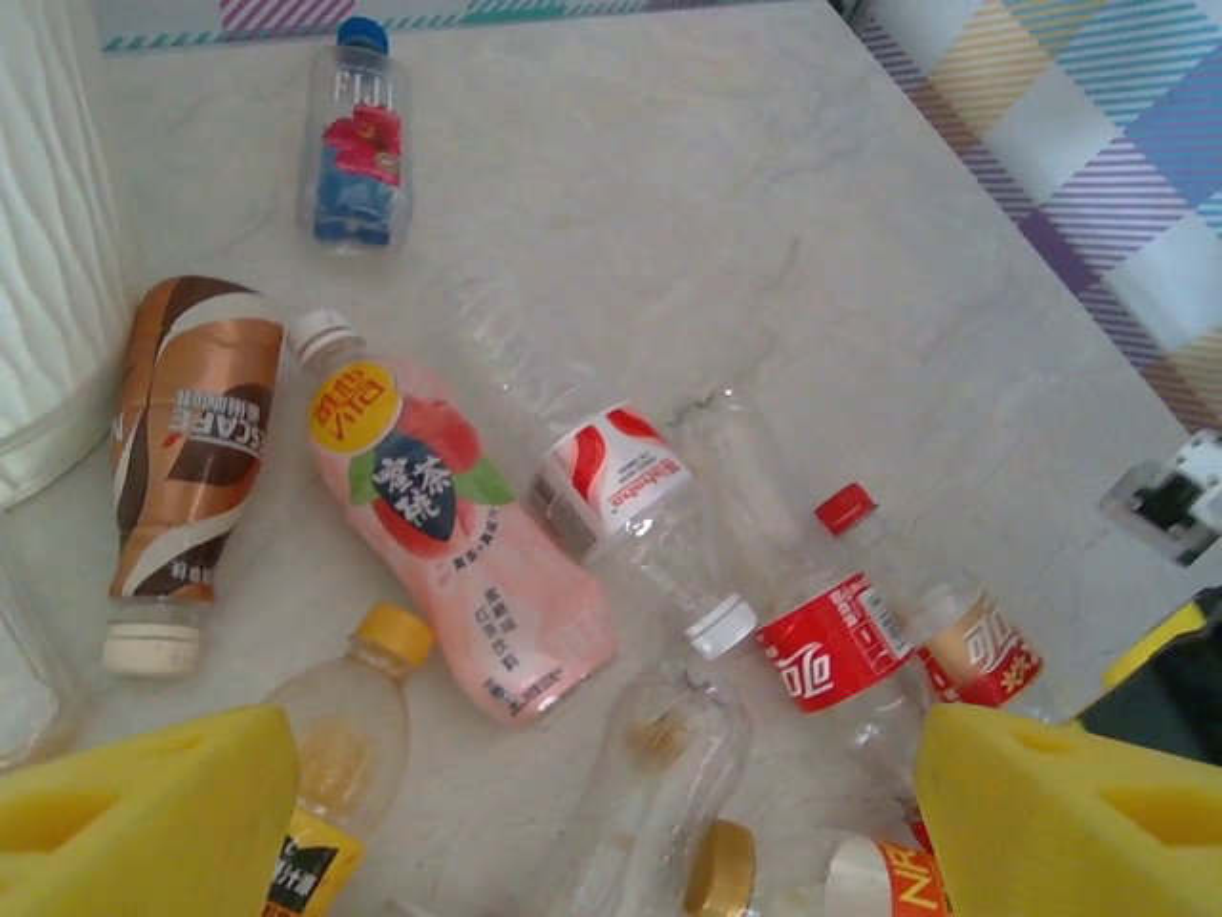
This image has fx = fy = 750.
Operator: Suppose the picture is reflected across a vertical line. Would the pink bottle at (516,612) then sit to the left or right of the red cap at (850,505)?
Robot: right
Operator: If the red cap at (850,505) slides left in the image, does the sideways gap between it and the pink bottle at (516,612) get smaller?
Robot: yes
